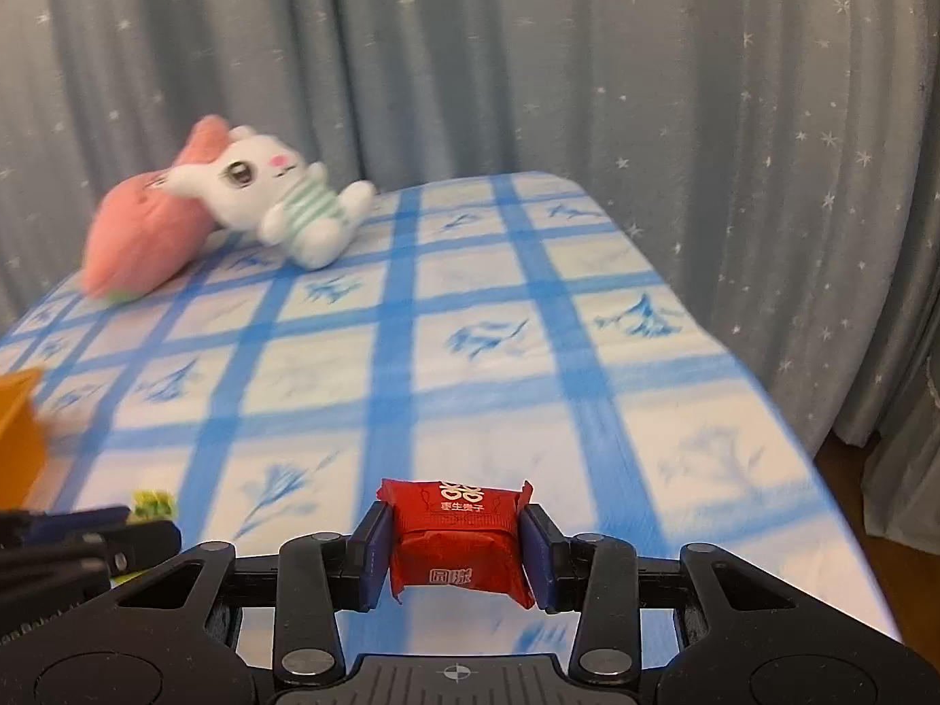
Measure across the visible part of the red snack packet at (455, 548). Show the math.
True size ≈ 2.8 cm
Edge pixels: (455, 585), (456, 484)
Size in pixels = √((456 - 455)² + (585 - 484)²) = 101 px
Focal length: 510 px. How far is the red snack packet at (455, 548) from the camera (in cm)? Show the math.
Distance from the camera = focal length × true size / size in pixels = 510 × 2.8 / 101 = 14.1 cm
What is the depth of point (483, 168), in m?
0.673
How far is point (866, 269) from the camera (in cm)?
70.0
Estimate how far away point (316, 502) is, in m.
0.252
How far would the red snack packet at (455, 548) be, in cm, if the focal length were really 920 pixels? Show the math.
Distance from the camera = focal length × true size / size in pixels = 920 × 2.8 / 101 = 25.5 cm
